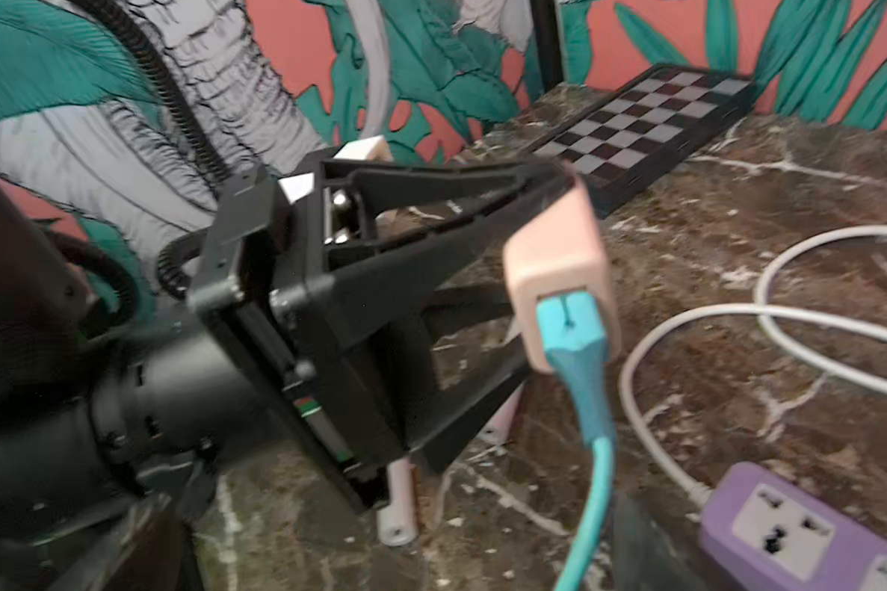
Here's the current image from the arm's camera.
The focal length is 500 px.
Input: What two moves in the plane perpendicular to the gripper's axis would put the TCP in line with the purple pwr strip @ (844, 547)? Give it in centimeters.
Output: right: 21.8 cm, down: 14.7 cm
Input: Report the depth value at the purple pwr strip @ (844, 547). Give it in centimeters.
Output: 24.2 cm
